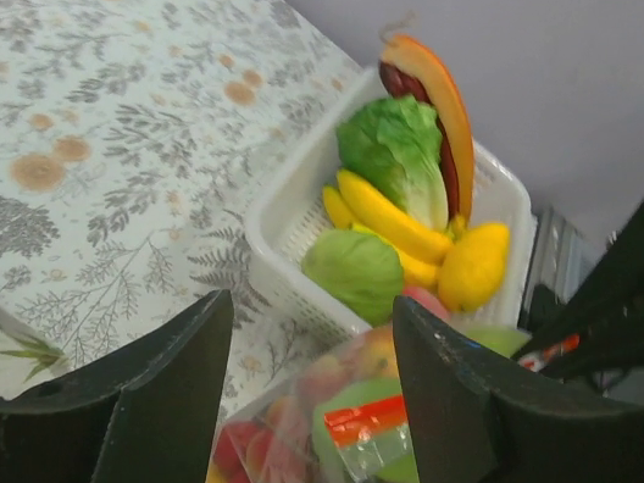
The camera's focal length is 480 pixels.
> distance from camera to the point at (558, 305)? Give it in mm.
701mm
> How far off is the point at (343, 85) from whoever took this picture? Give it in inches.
28.2in
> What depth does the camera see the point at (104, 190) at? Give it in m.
0.439m
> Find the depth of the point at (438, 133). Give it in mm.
559mm
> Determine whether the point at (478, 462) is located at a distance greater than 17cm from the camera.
Nope
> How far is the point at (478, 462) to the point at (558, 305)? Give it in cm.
70.8cm
